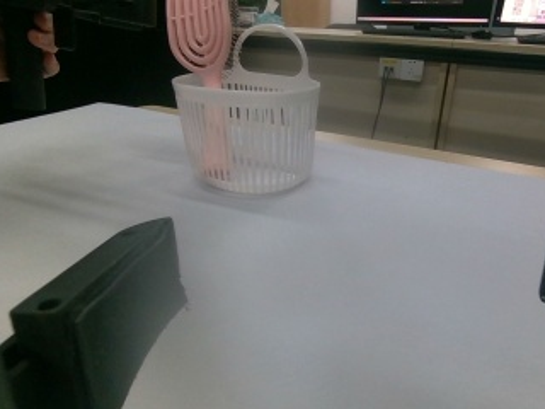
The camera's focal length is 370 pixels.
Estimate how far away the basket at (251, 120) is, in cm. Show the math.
Physical size ≈ 12.2 cm
Edges: (183, 126), (316, 98)
Size in pixels = √((316 - 183)² + (126 - 98)²) = 136 px
Distance = focal length × physical size / size in pixels = 370 × 12.2 / 136 = 33.2 cm
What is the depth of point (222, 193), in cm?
34.4
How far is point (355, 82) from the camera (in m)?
1.540
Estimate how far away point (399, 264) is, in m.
0.253
